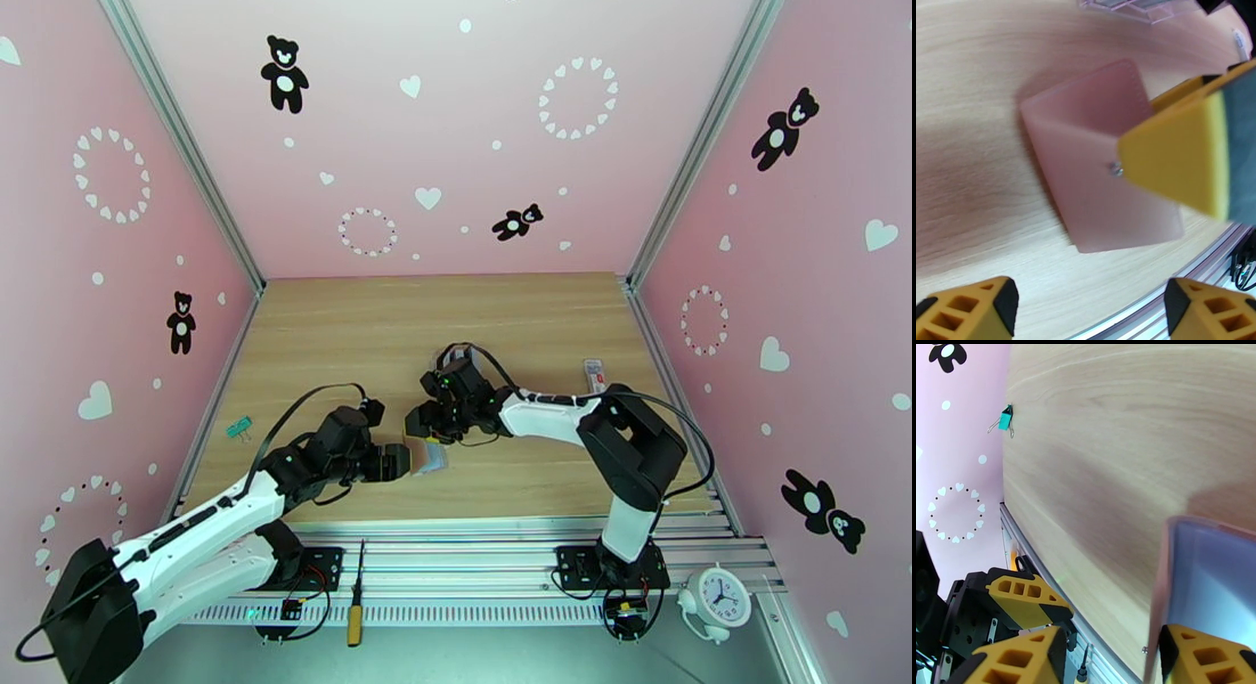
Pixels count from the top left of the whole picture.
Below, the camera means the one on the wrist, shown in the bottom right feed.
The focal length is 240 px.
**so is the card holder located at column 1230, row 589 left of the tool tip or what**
no

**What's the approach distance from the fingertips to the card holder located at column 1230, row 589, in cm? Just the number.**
2

